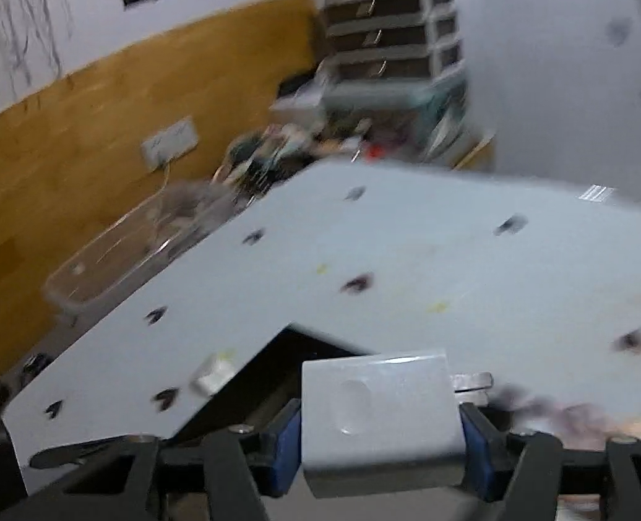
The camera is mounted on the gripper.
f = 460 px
What is the depth separation between pixel (294, 344) and pixel (333, 208), the farther of the two in centimeters? Round it.
31 centimeters
I need to know which is nearer the camera, pixel (451, 145) or pixel (315, 430).
pixel (315, 430)
what depth is pixel (498, 187) at
(Unit: centimeters) Round it.
60 centimeters
What is the depth value of pixel (541, 108) in centimeters? Round it.
117 centimeters
Along the viewing direction, how far away is pixel (138, 8) in centimeters? Round it.
107 centimeters
Could you tell me how far apart pixel (451, 145) and pixel (315, 430) really are in centimeters? Round it.
129 centimeters
